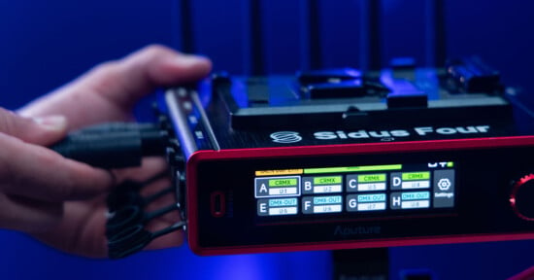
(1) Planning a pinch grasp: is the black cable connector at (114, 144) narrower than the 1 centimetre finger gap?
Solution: no
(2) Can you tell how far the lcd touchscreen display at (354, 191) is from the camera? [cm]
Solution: 58.9
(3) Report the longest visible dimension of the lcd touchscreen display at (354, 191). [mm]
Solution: 90
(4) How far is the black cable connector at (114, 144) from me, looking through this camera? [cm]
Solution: 64.9
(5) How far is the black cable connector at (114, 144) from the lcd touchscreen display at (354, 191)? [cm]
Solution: 13.1
